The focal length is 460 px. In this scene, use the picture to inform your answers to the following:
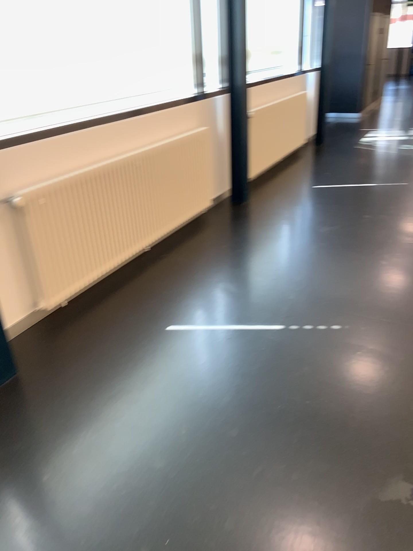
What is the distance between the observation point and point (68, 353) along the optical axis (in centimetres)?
258

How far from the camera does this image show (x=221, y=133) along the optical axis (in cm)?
466

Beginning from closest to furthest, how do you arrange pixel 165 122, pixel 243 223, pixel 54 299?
pixel 54 299 → pixel 165 122 → pixel 243 223

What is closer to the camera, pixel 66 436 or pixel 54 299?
pixel 66 436

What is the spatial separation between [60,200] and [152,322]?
3.08 ft

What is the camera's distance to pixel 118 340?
2684mm

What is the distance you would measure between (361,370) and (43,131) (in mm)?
2291

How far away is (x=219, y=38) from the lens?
435cm

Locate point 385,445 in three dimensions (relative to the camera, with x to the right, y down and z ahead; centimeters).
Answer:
(74, 73, 189)

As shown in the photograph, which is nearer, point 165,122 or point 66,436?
point 66,436

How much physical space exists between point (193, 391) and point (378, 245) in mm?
2234

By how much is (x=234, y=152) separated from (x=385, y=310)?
8.42ft

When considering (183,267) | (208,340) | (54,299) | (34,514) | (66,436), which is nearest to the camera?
(34,514)

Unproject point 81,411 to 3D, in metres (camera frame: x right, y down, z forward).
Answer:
(-0.58, 0.66, 2.15)

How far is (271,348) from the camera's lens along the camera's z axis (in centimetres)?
254

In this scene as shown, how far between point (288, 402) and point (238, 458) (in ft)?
1.33

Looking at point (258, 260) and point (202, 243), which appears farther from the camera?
point (202, 243)

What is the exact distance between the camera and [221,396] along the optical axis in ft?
7.25

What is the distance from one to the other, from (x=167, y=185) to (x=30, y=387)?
6.98ft

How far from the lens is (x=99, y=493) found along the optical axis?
1749 mm

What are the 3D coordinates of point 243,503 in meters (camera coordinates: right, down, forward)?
(0.14, 0.86, 1.68)

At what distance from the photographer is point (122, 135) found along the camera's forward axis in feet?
11.2

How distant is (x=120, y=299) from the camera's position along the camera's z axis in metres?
3.13
